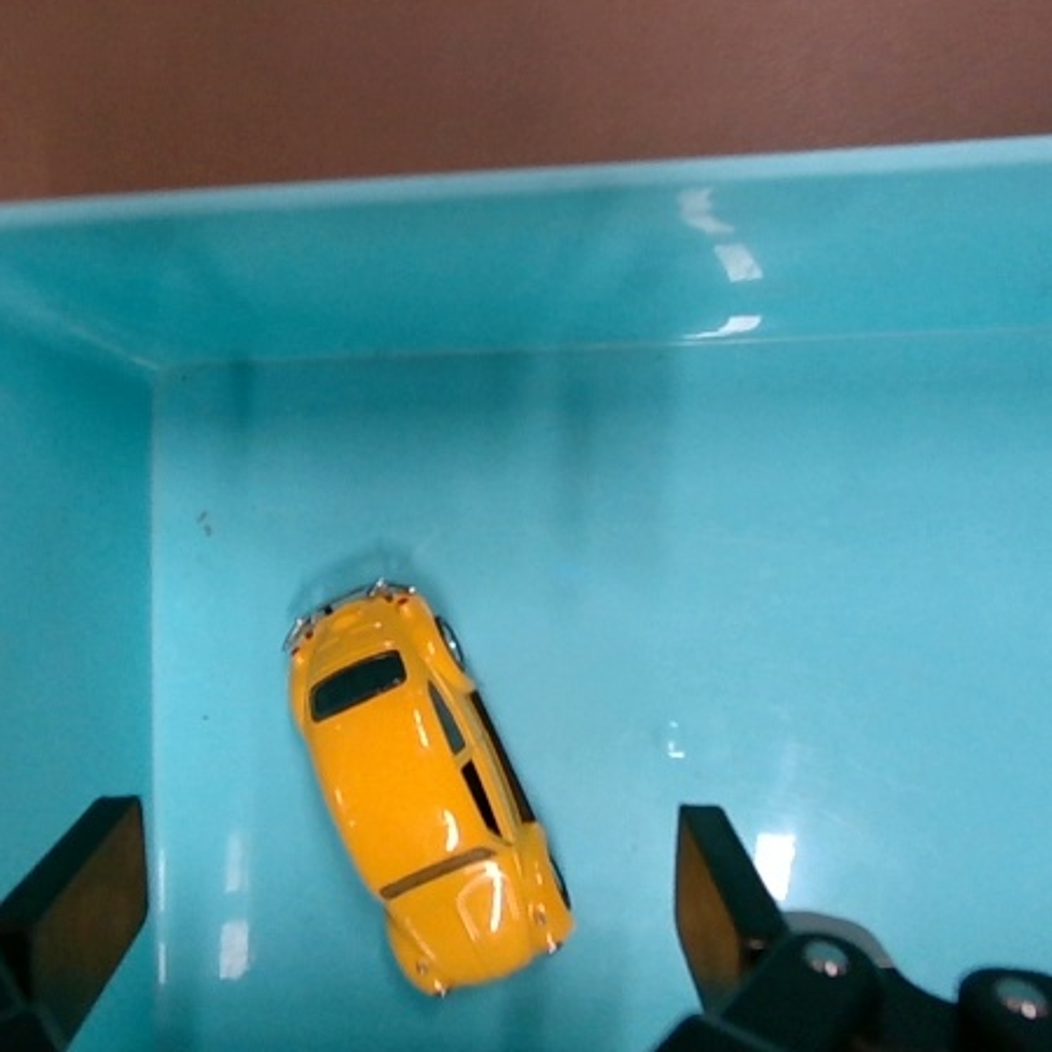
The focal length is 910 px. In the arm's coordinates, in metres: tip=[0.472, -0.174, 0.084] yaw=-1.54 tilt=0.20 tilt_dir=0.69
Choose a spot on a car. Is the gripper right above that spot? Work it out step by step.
Car: pixel (428, 793)
Where the gripper would land: (464, 744)
Offset right in the image ≈ -0.008 m
Offset up in the image ≈ -0.011 m
Image right, in the arm's axes = (cos(yaw), sin(yaw)) = (cos(-1.54), sin(-1.54)) = (0.031, -1.000)
Image up, in the arm's axes = (-sin(yaw), cos(yaw)) = (1.000, 0.031)
Move = offset right × image right + offset up × image up = -0.008 × (0.031, -1.000) + (-0.011) × (1.000, 0.031) = (-0.011, 0.008) m
New position = tip + move = (0.472, -0.174) + (-0.011, 0.008) = (0.461, -0.166) m
Distance to move = √((-0.011)² + 0.008²) = 0.014 m
Lined up (within 0.02 m)? 0.014 < 0.02, so yes
